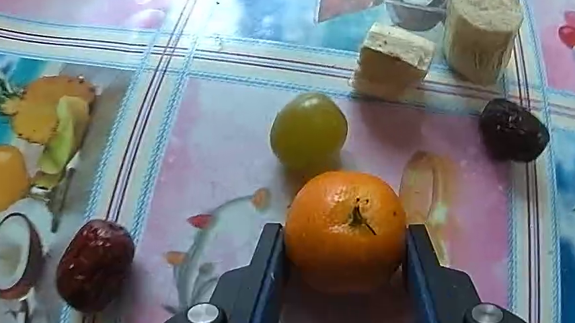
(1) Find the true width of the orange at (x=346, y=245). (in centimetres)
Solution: 3.2 centimetres
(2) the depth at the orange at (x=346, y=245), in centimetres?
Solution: 10.2 centimetres
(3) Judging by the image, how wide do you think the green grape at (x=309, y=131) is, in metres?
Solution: 0.025 metres
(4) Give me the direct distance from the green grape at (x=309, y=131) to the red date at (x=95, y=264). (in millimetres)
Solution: 78 millimetres
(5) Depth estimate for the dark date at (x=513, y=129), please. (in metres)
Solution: 0.138 metres
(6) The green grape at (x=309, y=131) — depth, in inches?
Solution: 5.1 inches
